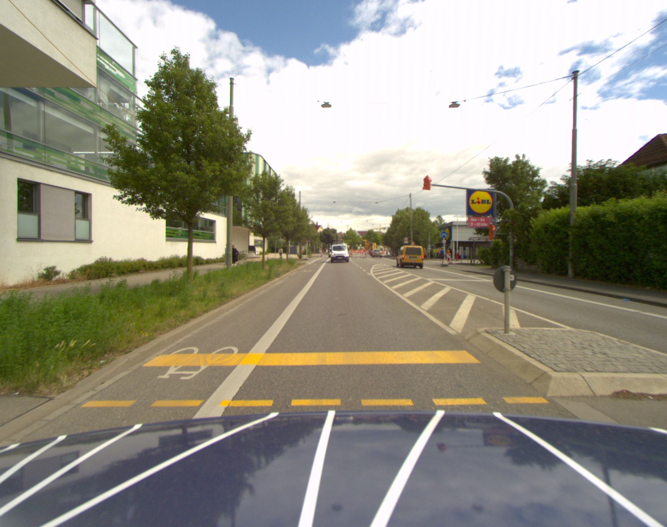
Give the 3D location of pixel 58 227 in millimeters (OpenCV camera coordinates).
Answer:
(-11462, -1525, 13354)

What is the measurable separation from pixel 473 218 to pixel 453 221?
27551 millimetres

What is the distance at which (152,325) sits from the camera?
6.65 m

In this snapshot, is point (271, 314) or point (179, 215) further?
point (179, 215)

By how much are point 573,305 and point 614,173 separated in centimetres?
1450

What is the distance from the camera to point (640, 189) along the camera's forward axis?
18.5 meters

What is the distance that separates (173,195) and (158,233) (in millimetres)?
14041

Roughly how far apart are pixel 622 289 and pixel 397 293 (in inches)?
337

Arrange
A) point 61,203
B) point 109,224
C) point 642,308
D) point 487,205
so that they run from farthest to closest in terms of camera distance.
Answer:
1. point 487,205
2. point 109,224
3. point 61,203
4. point 642,308

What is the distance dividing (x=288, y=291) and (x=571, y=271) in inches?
545

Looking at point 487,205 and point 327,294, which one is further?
point 487,205

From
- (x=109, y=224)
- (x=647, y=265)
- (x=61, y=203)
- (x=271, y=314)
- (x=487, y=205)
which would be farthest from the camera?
(x=487, y=205)

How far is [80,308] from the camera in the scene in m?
5.47

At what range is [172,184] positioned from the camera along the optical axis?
8.66 m

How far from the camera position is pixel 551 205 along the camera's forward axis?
2020cm

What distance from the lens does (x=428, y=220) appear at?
47390 mm

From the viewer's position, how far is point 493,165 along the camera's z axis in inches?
1205

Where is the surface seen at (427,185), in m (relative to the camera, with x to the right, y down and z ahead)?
(6.08, -5.07, 20.74)

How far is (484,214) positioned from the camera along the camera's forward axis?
3521 cm

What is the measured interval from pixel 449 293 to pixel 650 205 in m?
8.00

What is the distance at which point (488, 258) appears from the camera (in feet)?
94.9

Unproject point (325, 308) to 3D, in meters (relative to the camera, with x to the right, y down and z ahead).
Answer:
(-0.22, 1.25, 9.15)
